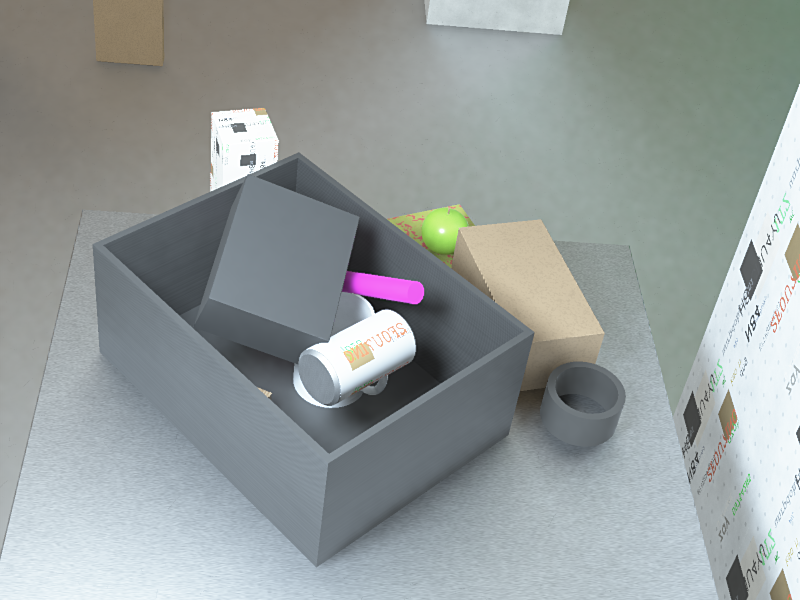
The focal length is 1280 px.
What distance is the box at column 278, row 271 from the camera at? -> 138 centimeters
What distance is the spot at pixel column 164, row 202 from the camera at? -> 296 centimeters
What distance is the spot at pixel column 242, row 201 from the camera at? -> 140 centimeters
